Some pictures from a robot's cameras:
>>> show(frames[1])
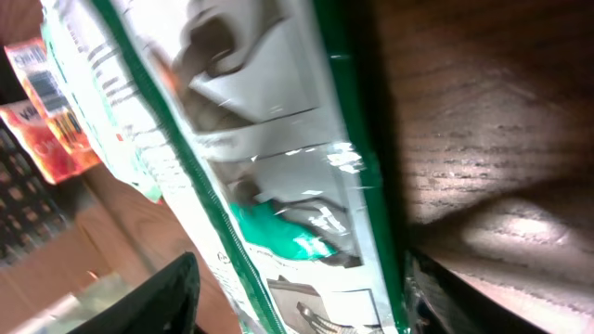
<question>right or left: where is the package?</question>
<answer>left</answer>
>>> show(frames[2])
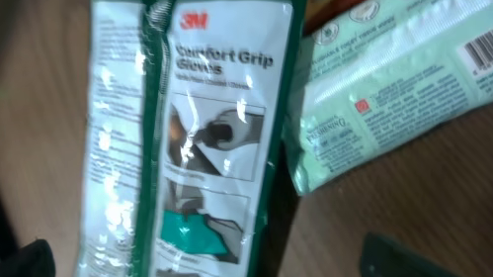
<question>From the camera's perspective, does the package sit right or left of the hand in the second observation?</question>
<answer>right</answer>
